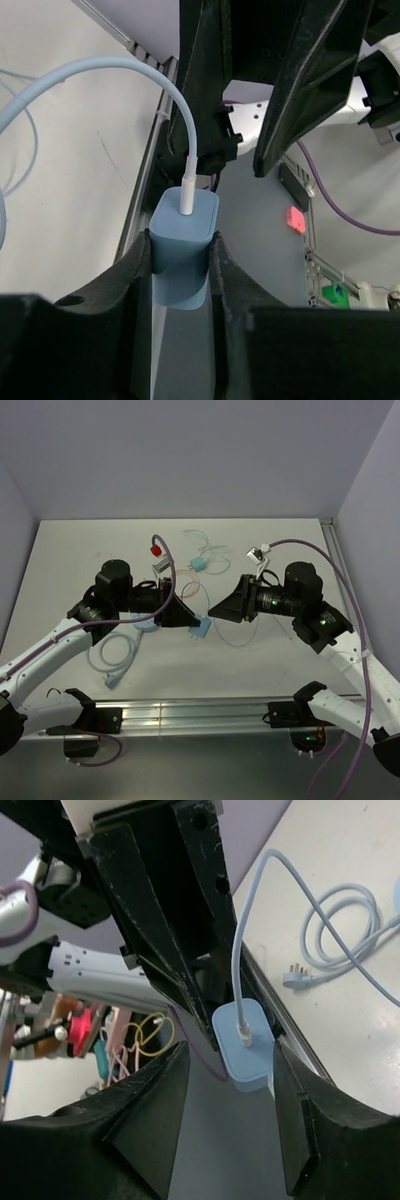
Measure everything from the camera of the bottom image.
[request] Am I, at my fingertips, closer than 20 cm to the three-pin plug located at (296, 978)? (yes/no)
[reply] No.
